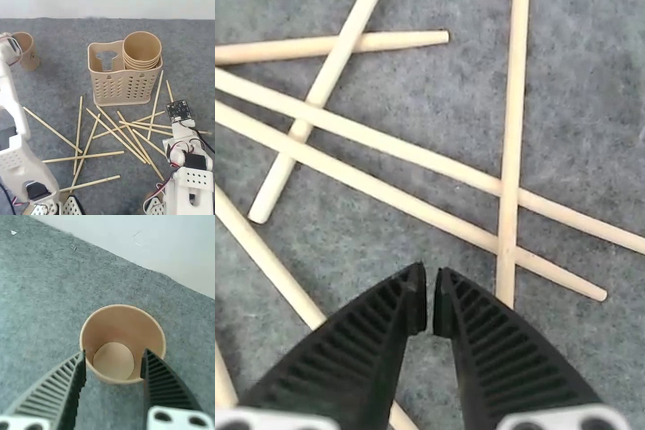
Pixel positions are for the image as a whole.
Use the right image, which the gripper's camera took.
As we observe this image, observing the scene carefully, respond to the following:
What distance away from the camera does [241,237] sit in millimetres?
137

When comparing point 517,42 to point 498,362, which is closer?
point 498,362

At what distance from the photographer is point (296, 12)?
0.485 feet

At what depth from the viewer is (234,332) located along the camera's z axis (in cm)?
14.2

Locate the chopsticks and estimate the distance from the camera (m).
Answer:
[510, 141], 0.150 m

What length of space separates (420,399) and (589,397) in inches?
3.07

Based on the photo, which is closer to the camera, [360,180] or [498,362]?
[498,362]

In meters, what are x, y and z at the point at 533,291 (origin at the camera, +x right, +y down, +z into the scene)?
(0.037, 0.027, 0.153)

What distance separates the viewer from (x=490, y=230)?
6.02 inches

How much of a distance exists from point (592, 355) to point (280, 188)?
0.121 metres

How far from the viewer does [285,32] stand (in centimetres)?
14.7

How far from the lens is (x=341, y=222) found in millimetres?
147

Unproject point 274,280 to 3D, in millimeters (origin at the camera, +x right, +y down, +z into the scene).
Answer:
(-47, 20, 138)

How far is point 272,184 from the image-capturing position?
14.2 cm

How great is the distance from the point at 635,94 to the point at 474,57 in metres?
0.062

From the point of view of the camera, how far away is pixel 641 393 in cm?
15.7

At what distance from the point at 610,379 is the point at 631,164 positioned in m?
0.079
